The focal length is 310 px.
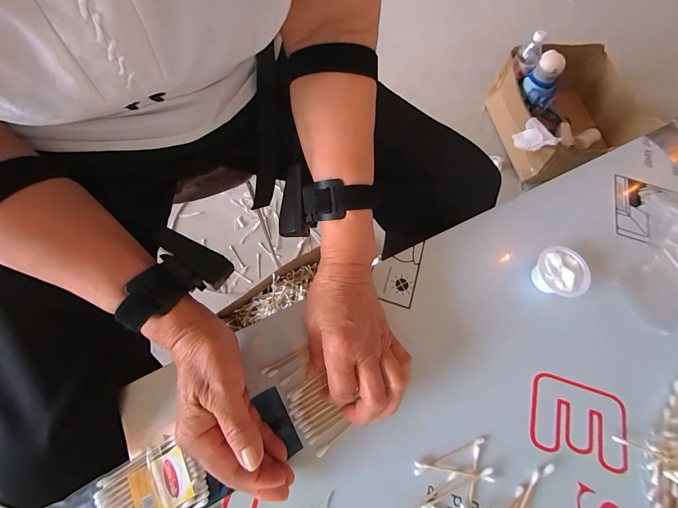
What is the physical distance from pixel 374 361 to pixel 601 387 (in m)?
0.24

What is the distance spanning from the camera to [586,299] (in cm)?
34.4

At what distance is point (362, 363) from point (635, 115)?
3.780ft

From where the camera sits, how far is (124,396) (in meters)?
0.28

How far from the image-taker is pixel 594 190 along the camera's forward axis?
402mm

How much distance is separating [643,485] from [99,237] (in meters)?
0.51

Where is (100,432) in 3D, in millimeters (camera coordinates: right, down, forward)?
(-205, 154, 267)

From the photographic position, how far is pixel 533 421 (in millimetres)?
299

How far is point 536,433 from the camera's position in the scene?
29.5 cm

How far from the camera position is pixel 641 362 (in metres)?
0.32

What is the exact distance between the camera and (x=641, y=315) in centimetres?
34.3

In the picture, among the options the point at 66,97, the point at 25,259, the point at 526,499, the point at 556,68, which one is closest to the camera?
the point at 66,97

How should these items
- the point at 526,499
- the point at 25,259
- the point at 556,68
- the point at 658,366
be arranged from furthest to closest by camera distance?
the point at 556,68
the point at 658,366
the point at 526,499
the point at 25,259

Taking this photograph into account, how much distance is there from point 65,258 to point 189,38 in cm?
17.0

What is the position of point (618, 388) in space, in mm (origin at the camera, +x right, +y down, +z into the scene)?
(279, 134, 309)

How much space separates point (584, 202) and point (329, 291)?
359mm

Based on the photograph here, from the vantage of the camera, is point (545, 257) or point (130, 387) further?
point (545, 257)

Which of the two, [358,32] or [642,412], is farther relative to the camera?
[642,412]

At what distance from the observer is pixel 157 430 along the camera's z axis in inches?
10.81

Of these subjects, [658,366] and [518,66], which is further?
[518,66]

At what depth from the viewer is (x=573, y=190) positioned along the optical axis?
1.313ft

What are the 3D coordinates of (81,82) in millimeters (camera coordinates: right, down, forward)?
(-131, -87, 157)

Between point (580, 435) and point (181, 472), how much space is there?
1.189ft
